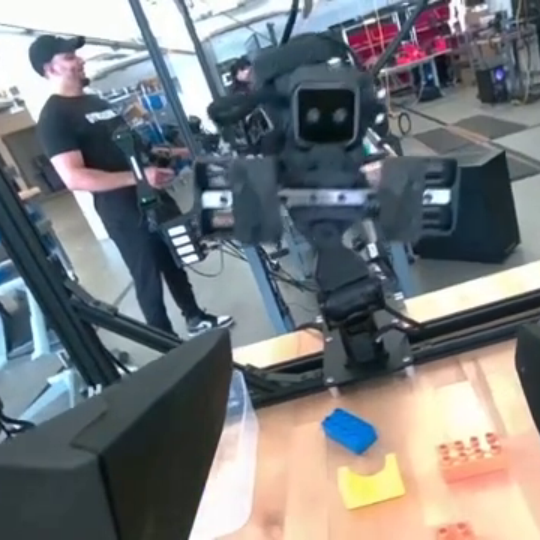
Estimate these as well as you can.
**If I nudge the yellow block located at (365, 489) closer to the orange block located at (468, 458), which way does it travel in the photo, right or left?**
right

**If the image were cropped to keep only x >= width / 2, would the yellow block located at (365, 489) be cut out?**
no

